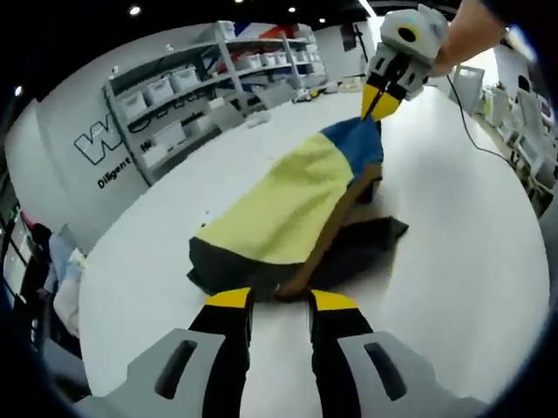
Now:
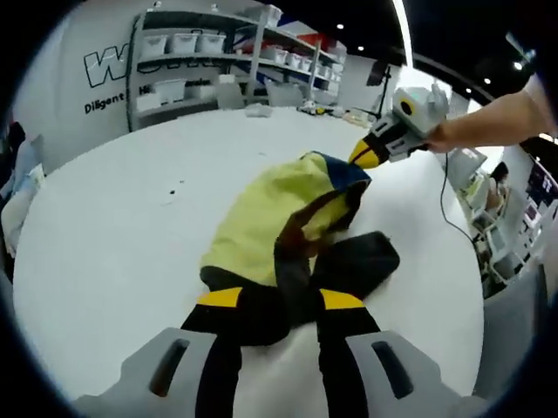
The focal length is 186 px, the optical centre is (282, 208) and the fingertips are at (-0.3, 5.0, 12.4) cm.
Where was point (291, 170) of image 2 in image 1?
[290, 157]
